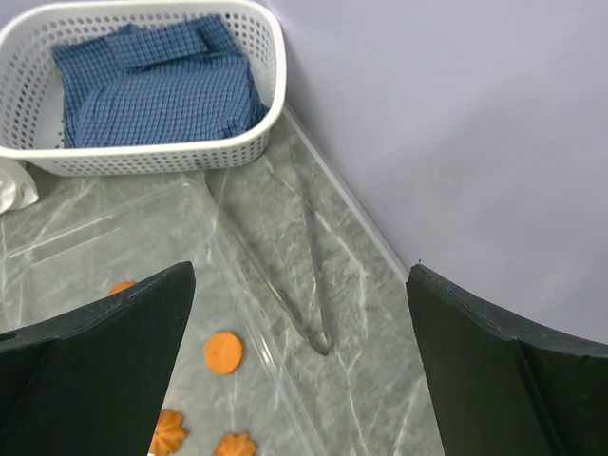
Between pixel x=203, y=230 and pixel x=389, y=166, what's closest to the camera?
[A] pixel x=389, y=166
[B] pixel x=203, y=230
A
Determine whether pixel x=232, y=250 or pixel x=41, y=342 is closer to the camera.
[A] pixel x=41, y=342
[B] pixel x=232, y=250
A
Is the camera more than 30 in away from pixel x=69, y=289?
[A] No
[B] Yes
A
